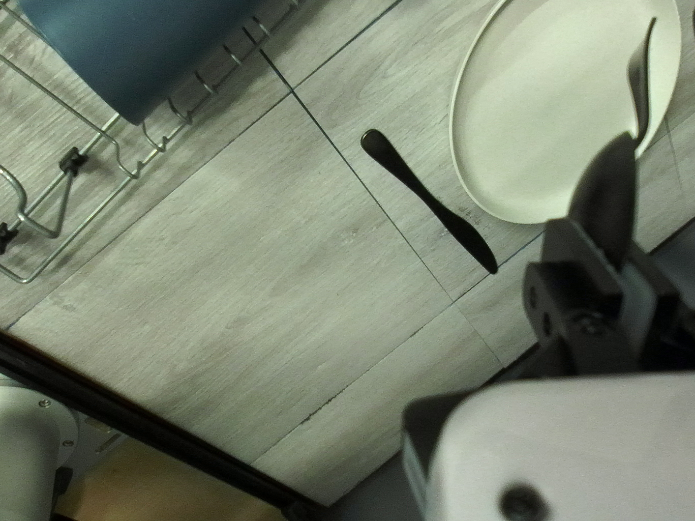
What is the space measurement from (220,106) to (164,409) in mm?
312

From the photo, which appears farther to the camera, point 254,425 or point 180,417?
point 254,425

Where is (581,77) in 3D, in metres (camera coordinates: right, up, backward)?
(0.225, 0.176, -0.503)

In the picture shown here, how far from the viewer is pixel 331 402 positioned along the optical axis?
0.622 m

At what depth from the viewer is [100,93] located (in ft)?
0.952

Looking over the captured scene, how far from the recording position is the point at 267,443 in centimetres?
62.1

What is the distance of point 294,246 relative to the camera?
497 millimetres

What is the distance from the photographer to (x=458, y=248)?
56.5 centimetres

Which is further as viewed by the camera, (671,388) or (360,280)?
(360,280)

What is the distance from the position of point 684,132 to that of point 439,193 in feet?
1.014

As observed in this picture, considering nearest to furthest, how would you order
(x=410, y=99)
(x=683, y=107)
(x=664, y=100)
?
(x=410, y=99)
(x=664, y=100)
(x=683, y=107)

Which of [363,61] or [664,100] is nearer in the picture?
[363,61]

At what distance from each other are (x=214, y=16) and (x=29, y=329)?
30.9 cm

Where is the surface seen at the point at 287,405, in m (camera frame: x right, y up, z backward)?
(-0.067, -0.161, -0.598)

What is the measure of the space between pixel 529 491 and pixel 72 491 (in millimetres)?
615

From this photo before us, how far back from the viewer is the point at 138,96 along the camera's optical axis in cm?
30.5

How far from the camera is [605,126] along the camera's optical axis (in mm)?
539

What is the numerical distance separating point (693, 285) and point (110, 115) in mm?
709

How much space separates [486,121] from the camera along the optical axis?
49.2cm

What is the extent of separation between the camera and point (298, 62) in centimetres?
41.5

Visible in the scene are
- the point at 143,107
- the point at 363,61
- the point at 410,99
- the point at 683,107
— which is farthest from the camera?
the point at 683,107

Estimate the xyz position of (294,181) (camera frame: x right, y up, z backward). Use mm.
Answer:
(-46, 68, -464)

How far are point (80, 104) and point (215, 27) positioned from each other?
0.436 feet
